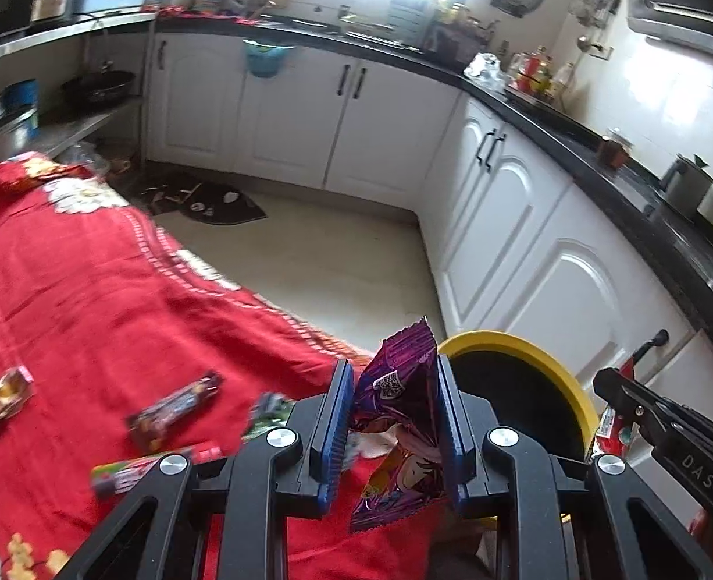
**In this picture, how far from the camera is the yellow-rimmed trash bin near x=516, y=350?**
454 millimetres

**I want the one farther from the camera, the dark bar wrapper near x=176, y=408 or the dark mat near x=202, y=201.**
the dark mat

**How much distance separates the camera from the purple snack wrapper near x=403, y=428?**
106 millimetres

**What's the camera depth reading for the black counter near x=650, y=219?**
372 millimetres

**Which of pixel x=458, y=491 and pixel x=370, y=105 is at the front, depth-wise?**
pixel x=458, y=491

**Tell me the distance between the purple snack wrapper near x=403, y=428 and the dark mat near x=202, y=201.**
1465 millimetres

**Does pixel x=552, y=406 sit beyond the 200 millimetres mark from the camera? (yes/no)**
yes

